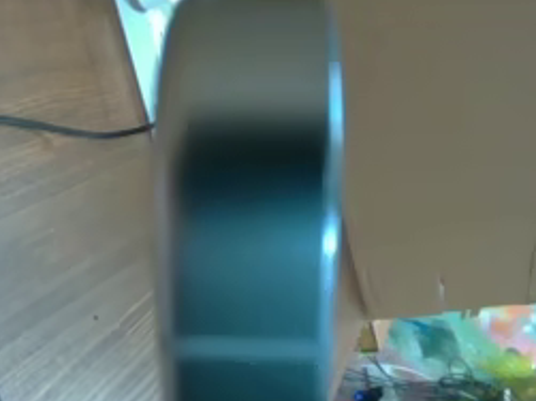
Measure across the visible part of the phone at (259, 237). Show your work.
True size ≈ 1.4 cm
Opposite edges: (163, 237), (338, 237)
Size in pixels = 338 − 163 = 175 px
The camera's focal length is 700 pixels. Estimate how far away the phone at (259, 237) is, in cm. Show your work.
Depth = focal length × true size / size in pixels = 700 × 1.4 / 175 = 5.6 cm
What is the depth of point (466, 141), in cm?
87.1
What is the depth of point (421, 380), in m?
2.626
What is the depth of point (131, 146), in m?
0.501
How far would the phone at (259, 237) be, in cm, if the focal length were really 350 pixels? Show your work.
Depth = focal length × true size / size in pixels = 350 × 1.4 / 175 = 2.8 cm
